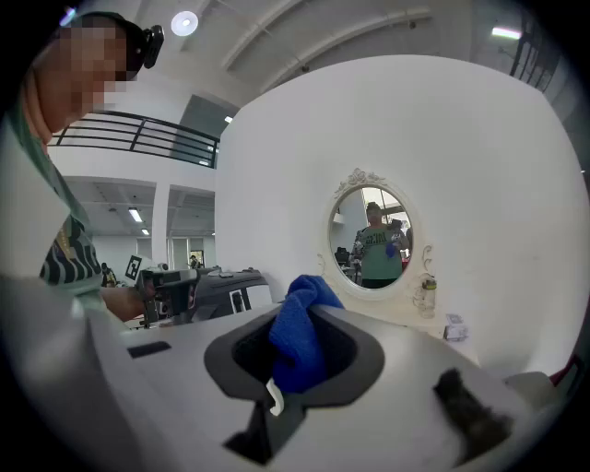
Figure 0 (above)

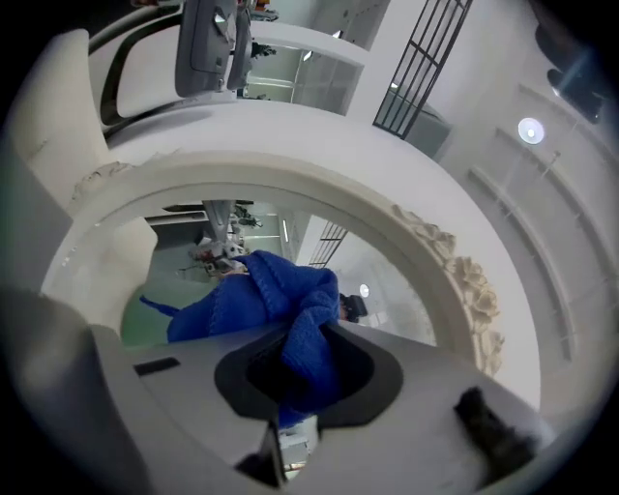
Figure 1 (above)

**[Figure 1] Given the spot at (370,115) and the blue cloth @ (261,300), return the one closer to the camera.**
The blue cloth @ (261,300).

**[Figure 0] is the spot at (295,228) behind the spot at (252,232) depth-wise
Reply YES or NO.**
NO

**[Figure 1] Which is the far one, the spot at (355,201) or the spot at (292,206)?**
The spot at (292,206) is further away.

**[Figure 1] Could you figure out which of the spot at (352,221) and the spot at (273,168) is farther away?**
It would be the spot at (352,221).

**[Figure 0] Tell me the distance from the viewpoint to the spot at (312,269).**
That's 92.4 cm.

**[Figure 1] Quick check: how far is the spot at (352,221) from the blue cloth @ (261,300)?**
My estimate is 17.1 cm.

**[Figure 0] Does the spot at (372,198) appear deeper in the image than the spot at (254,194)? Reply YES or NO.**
NO

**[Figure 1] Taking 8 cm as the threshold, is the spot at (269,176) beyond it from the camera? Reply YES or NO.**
YES

